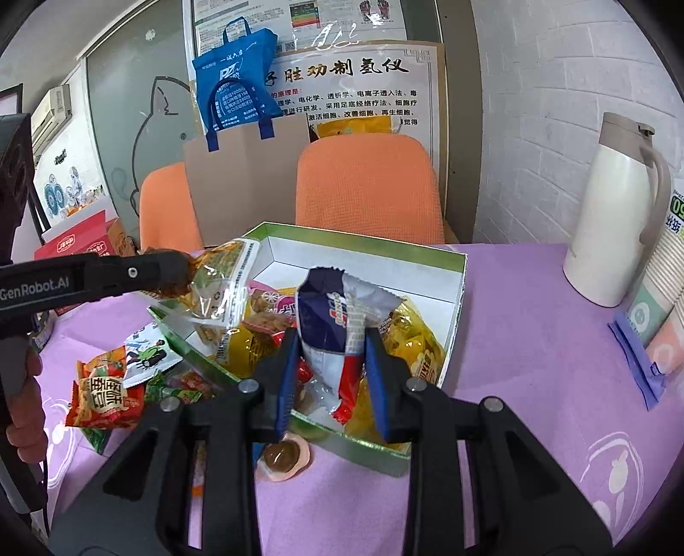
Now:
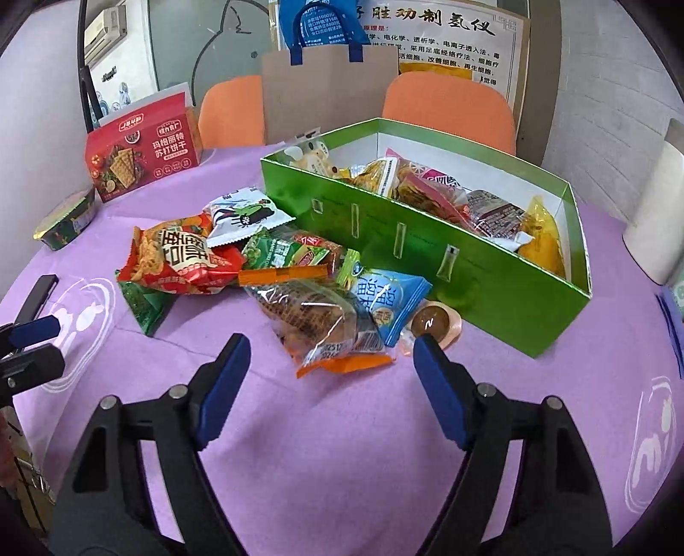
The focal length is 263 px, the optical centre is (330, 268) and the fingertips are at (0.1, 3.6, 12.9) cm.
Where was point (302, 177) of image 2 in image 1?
[171, 334]
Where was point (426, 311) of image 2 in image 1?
[275, 447]
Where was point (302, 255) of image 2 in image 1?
[180, 400]
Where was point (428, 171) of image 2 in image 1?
[283, 298]
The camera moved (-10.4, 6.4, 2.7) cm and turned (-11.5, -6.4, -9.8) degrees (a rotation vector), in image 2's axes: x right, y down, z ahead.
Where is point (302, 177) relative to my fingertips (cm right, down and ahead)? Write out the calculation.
Match in image 1: (171, 334)
Lens distortion: too large to triangulate
Estimated depth: about 19.7 cm
Right of the camera: about -2.2 cm
Down from the camera: about -7.2 cm
Offset = (right, down, depth) - fingertips = (-2.2, -7.2, 19.7) - (0.1, 3.6, 12.9) = (-2.3, -10.8, 6.8) cm
Between the fingers? no
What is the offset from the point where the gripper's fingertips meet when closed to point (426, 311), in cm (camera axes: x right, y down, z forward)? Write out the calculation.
Match in image 1: (275, 447)
Lens distortion: too large to triangulate
Estimated depth: about 16.1 cm
Right of the camera: about 6.3 cm
Down from the camera: about 2.7 cm
Offset = (right, down, depth) - fingertips = (6.3, 2.7, 16.1) - (0.1, 3.6, 12.9) = (6.2, -0.9, 3.2) cm
Between the fingers? no
